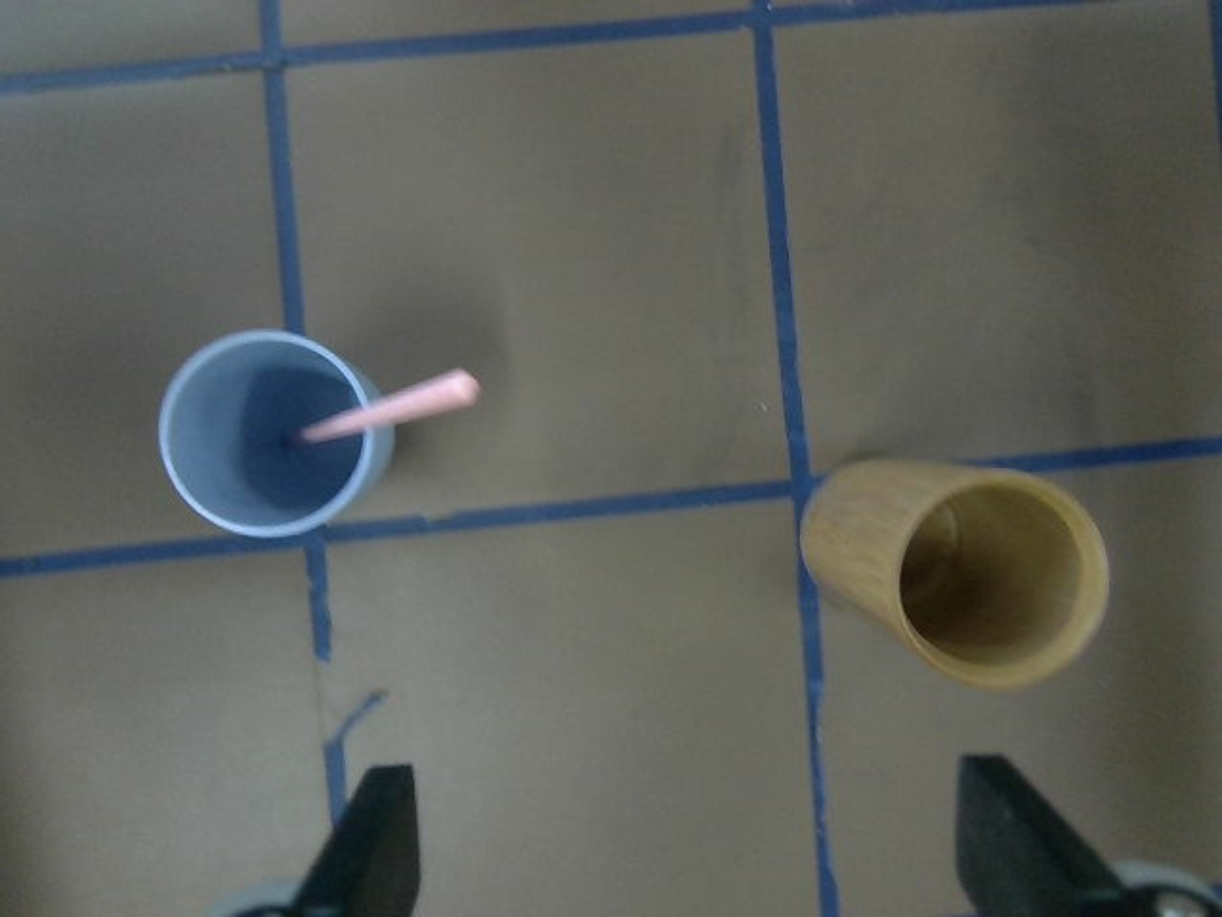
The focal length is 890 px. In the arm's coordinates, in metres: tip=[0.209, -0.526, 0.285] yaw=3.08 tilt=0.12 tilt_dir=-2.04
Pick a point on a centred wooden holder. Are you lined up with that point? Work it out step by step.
Centred wooden holder: pixel (978, 562)
Where the gripper would land: (614, 573)
Offset right in the picture ≈ 0.168 m
Offset up in the picture ≈ 0.005 m
Picture right, in the arm's axes = (cos(yaw), sin(yaw)) = (cos(3.08), sin(3.08)) = (-0.998, 0.062)
Picture up, in the arm's axes = (-sin(yaw), cos(yaw)) = (-0.062, -0.998)
Move = offset right × picture right + offset up × picture up = 0.168 × (-0.998, 0.062) + 0.005 × (-0.062, -0.998) = (-0.168, 0.005) m
Target = tip + move = (0.209, -0.526) + (-0.168, 0.005) = (0.041, -0.521) m
Length of the move = √((-0.168)² + 0.005²) = 0.168 m
Lined up (within 0.02 m)? 0.168 ≥ 0.02, so no
